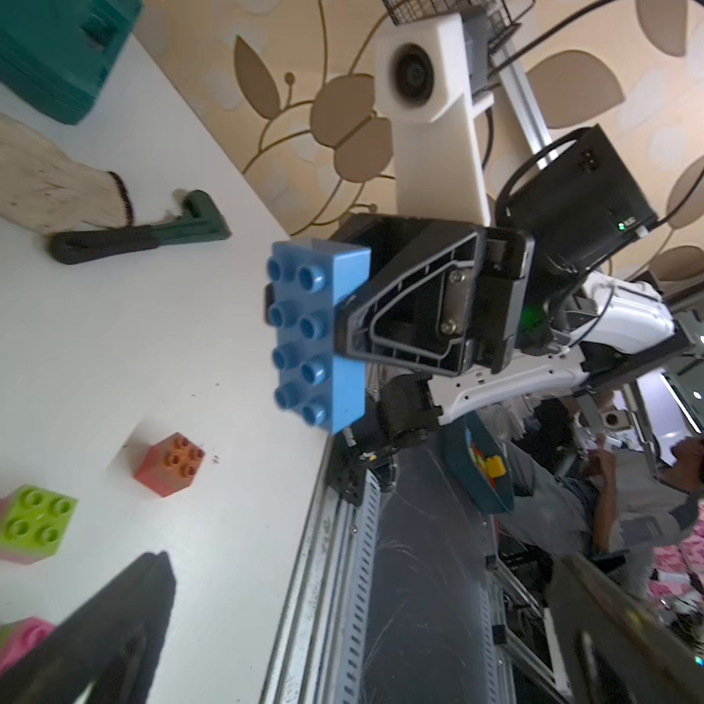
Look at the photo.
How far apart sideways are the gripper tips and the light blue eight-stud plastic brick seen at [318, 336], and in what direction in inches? It comes to 0.6 in left.
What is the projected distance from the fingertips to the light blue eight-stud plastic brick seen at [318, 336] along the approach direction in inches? It's 2.7 in.
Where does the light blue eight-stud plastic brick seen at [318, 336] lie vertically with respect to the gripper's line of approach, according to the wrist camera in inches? That's 1.1 in up, gripper frame.
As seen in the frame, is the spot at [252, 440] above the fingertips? Yes.
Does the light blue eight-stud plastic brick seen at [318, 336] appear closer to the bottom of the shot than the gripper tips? No.
